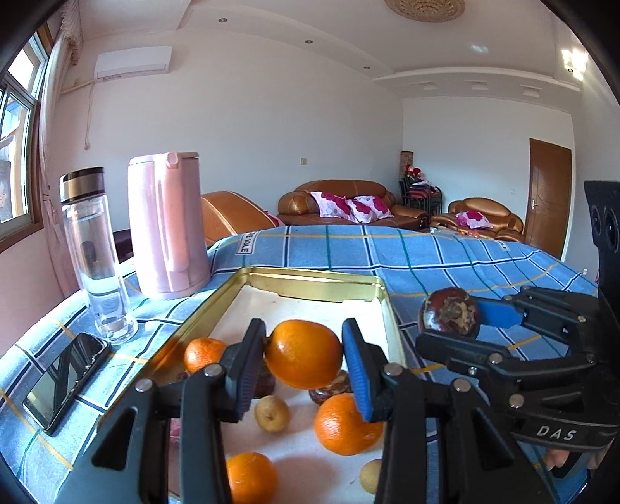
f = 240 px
farther of the surface at (304,163) and the surface at (421,169) = the surface at (421,169)
the surface at (319,242) ↔ the surface at (471,171) distance = 4.25 metres
line length the surface at (210,178) to the surface at (304,163) = 1.23 metres
camera depth of the surface at (319,242) = 0.45 metres
